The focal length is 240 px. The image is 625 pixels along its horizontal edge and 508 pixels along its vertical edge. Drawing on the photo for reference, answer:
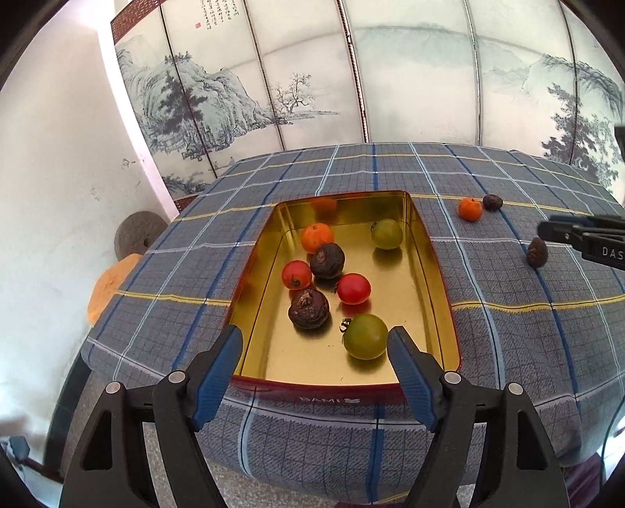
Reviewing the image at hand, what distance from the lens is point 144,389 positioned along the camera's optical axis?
2.49 inches

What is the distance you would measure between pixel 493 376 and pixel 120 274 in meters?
1.033

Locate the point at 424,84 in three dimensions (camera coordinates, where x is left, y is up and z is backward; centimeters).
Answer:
(-42.0, 67.8, -64.4)

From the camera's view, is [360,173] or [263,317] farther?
[360,173]

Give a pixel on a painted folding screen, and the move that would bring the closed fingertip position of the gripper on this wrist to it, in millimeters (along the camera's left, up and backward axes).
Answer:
(351, 77), offset (-146, 752, -581)

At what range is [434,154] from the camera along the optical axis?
485 mm

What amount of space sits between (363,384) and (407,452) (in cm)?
6.8

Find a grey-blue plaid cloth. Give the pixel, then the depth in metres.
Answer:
(507,331), 0.160 metres

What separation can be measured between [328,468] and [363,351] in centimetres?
9.5

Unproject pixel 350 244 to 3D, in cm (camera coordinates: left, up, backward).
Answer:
(-4.6, 2.4, -29.6)

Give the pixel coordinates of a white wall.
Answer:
(59, 195)

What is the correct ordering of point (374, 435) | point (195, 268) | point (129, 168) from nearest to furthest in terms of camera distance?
1. point (374, 435)
2. point (195, 268)
3. point (129, 168)

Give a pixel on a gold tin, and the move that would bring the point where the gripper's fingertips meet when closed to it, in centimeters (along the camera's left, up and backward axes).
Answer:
(437, 273), offset (-10.5, 2.7, -5.3)

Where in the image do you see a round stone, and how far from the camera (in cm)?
(136, 238), 125.8 cm

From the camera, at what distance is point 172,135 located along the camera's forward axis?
3.819 feet

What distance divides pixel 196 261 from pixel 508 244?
44.9 cm

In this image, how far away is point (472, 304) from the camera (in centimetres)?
19.0

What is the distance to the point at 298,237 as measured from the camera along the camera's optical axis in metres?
0.327

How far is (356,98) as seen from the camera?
769 mm

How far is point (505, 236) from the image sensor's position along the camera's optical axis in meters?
0.247

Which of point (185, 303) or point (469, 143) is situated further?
point (469, 143)

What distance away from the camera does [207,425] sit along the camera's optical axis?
160 mm

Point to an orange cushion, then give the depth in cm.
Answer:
(109,285), 66.2 cm
